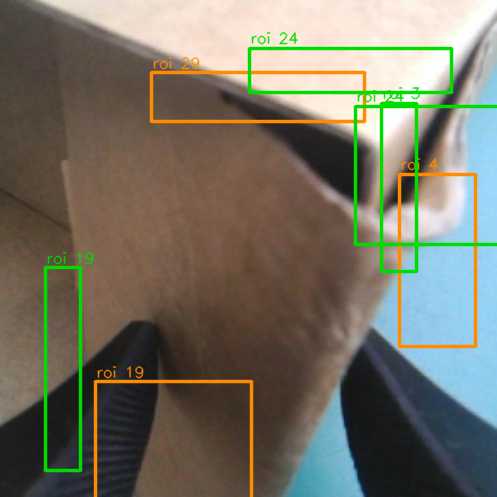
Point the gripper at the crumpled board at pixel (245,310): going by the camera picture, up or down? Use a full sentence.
To line up on the crumpled board at pixel (245,310), the camera view shows the gripper should go up.

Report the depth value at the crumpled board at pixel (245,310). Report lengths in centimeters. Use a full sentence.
The crumpled board at pixel (245,310) lies at roughly 9.4 centimeters from the camera.

